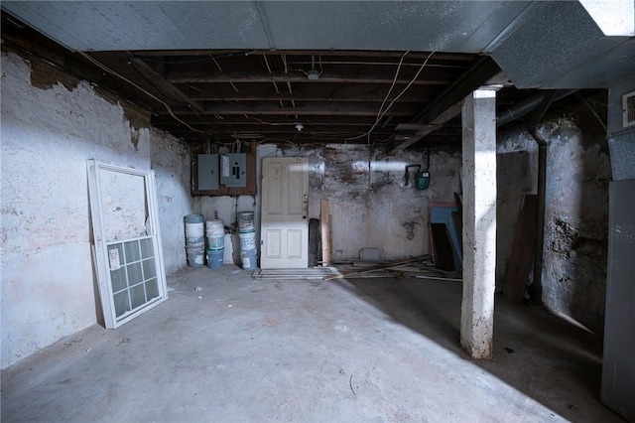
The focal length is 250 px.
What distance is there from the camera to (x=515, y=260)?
10.9 feet

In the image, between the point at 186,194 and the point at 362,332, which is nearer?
the point at 362,332

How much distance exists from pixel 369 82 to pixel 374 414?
2.73 meters

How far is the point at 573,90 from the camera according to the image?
2.24 metres

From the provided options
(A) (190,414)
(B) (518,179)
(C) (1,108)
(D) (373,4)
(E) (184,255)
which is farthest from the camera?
(E) (184,255)

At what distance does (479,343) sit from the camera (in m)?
2.00

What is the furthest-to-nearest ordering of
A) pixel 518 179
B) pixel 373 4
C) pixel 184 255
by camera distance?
pixel 184 255 → pixel 518 179 → pixel 373 4

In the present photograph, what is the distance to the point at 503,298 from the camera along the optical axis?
3.34 meters

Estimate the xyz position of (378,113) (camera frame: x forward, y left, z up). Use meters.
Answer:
(3.12, -0.76, 1.21)

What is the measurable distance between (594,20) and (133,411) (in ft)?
10.0

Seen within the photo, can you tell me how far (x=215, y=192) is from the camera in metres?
4.92

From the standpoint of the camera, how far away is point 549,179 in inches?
119

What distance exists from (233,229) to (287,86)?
10.2 feet

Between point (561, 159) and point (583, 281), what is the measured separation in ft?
4.48

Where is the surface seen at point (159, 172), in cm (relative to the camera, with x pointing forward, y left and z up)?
(399, 252, 62)

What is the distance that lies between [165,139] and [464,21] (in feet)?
14.4

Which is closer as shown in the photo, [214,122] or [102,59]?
[102,59]

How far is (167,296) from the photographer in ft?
10.5

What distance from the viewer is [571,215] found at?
279 centimetres

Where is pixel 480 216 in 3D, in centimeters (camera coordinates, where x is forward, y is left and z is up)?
(199, -129, -4)

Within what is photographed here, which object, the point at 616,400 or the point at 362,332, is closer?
the point at 616,400

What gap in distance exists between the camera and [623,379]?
146cm

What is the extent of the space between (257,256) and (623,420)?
14.6 feet
